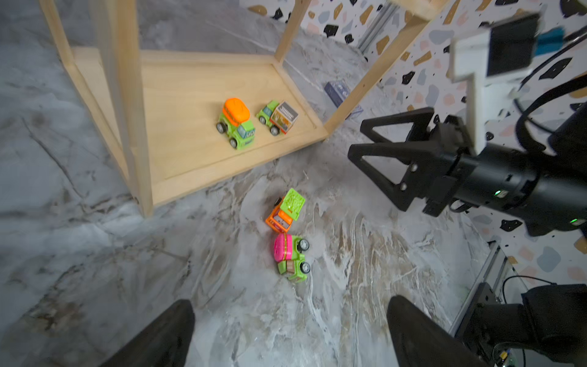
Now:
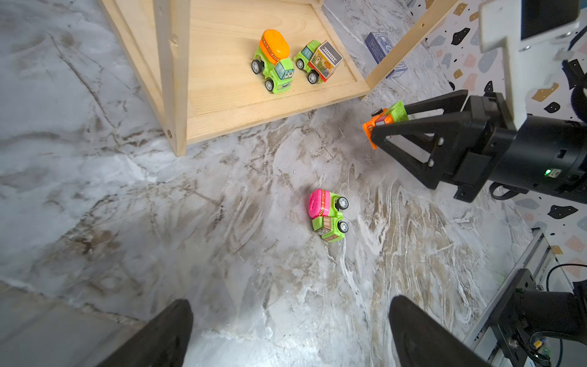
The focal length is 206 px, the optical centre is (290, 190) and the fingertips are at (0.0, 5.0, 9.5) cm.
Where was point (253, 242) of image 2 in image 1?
[221, 293]
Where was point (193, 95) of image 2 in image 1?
[159, 161]
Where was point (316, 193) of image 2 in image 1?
[279, 238]
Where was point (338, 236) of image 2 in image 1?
[301, 278]
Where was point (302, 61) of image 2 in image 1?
[264, 117]
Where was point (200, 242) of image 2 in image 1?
[167, 301]
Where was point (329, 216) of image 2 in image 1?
[292, 259]
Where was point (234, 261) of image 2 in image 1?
[202, 315]
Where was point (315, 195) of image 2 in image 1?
[278, 240]
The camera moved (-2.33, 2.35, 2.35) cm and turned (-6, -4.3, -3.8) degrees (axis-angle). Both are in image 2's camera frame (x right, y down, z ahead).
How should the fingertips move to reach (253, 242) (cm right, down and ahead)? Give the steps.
Match in image 1: (221, 293)
Lens distortion: small, but non-square pixels can throw off triangulation
Depth by eye ≈ 19.2 cm
Right of the camera ≈ -3.4 cm
Down from the camera ≈ 4.5 cm
Offset = (right, down, depth) − fingertips = (-3.4, 4.5, 19.2) − (0.0, 5.0, 9.5) = (-3.4, -0.5, 9.7) cm
Is that point where the fingertips would close? no
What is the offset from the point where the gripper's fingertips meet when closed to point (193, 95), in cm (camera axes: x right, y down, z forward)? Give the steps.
Match in image 1: (159, 161)
Lens distortion: small, but non-square pixels can throw off triangulation
Depth by eye ≈ 18.9 cm
Right of the camera ≈ -8.9 cm
Down from the camera ≈ -8.1 cm
Offset = (right, down, depth) − fingertips = (-8.9, -8.1, 18.9) − (0.0, 5.0, 9.5) = (-8.9, -13.1, 9.4) cm
Is that point where the fingertips would close? no
